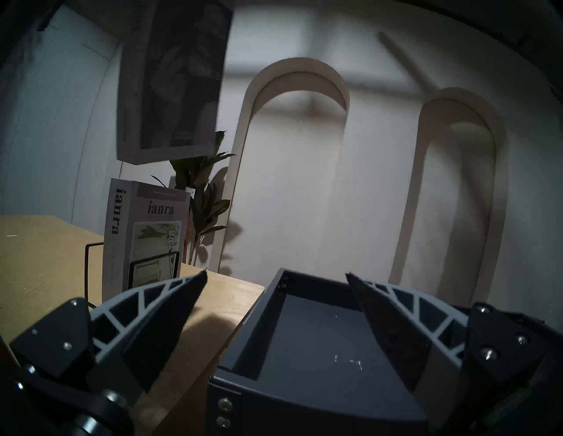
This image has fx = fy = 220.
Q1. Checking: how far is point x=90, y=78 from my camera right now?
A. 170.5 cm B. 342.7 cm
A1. A.

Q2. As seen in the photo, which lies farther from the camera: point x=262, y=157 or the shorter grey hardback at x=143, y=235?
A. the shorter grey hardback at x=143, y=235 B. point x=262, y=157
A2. B.

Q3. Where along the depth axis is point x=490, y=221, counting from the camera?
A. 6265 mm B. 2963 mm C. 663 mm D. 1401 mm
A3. D.

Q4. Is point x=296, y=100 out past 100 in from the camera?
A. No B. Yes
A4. A.

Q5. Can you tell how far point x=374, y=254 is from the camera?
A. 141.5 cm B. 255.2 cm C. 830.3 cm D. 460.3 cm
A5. A.

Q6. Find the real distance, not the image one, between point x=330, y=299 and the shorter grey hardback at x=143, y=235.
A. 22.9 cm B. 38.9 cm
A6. B.

